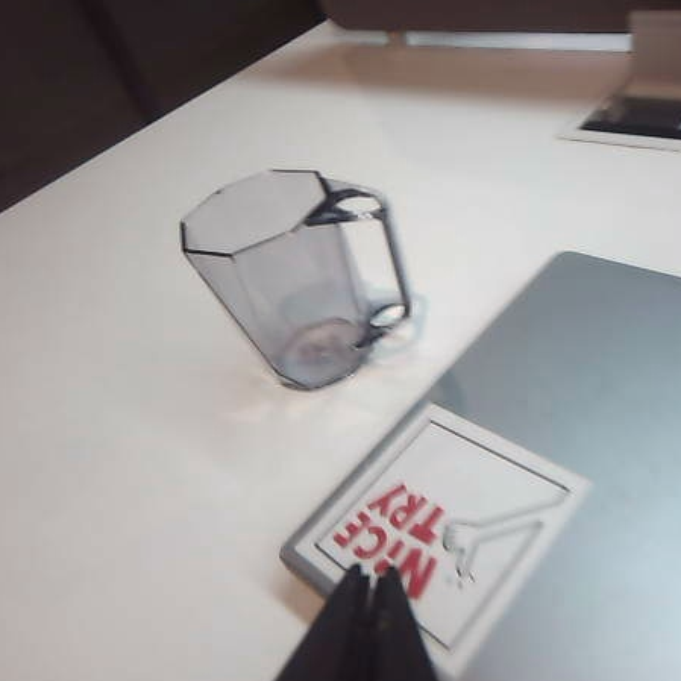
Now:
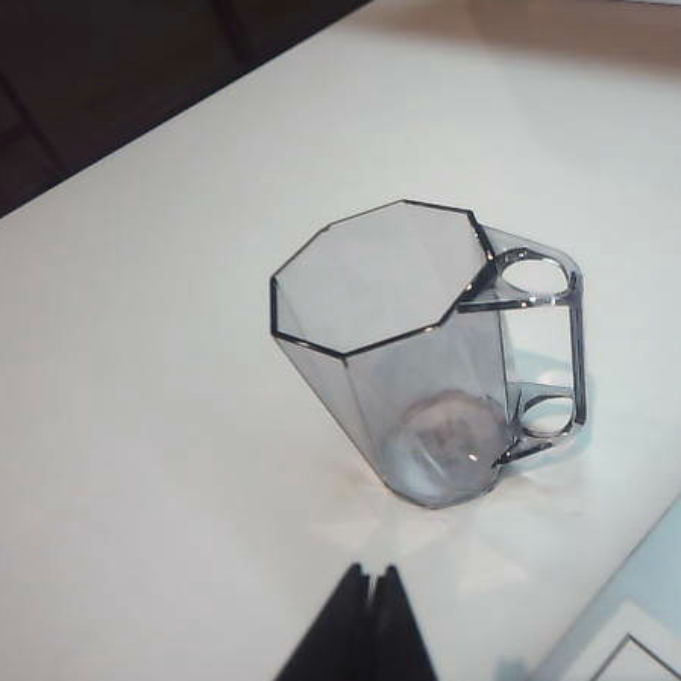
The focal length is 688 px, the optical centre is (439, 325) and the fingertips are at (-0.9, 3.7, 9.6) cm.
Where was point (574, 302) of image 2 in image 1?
[384, 219]
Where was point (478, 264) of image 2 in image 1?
[320, 198]
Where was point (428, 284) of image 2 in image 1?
[287, 213]
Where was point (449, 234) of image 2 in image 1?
[301, 184]
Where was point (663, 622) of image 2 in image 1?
[451, 410]
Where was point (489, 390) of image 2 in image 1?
[345, 300]
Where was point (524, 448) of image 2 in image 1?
[372, 336]
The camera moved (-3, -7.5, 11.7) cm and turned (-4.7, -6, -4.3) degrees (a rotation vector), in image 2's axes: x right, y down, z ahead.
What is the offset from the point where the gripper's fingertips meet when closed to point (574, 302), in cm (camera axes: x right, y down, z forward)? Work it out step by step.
In image 1: (384, 219)
Lens distortion: small
Corrected for the turn = (384, 219) rotated by (4.7, 6, 4.3) degrees = (466, 159)
Shift in y = 159 - 302 = -143 px
Pixels from centre = 159 - 325 = -166 px
Depth = (focal length * move down - pixels from centre * move ahead) / shift = (688 * (-7.5) - (-166) * 11.7) / (-143) = (-5160 - (-1942.2)) / (-143) = -3217.8 / (-143) = 22.5 cm
Right of the camera = (x - centre x) * depth / focal length = (574 - 439) * 22.5 / 688 = 4.4 cm
Down from the camera = (y - centre y) * depth / focal length = (302 - 325) * 22.5 / 688 = -0.8 cm
Offset = (right, down, depth) - fingertips = (4.4, -0.8, 22.5) - (-0.9, 3.7, 9.6) = (5.3, -4.5, 12.9) cm
Between the fingers? no
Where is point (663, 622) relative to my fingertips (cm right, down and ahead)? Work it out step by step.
In image 1: (451, 410)
Lens distortion: small
Corrected for the turn = (451, 410) rotated by (4.7, 6, 4.3) degrees = (519, 357)
Shift in y = 357 - 622 = -265 px
Pixels from centre = 357 - 325 = 32 px
Depth = (focal length * move down - pixels from centre * move ahead) / shift = (688 * (-7.5) - 32 * 11.7) / (-265) = (-5160 - 374.4) / (-265) = -5534.4 / (-265) = 20.9 cm
Right of the camera = (x - centre x) * depth / focal length = (663 - 439) * 20.9 / 688 = 6.8 cm
Down from the camera = (y - centre y) * depth / focal length = (622 - 325) * 20.9 / 688 = 9.0 cm
Offset = (right, down, depth) - fingertips = (6.8, 9.0, 20.9) - (-0.9, 3.7, 9.6) = (7.7, 5.3, 11.3) cm
Between the fingers? no
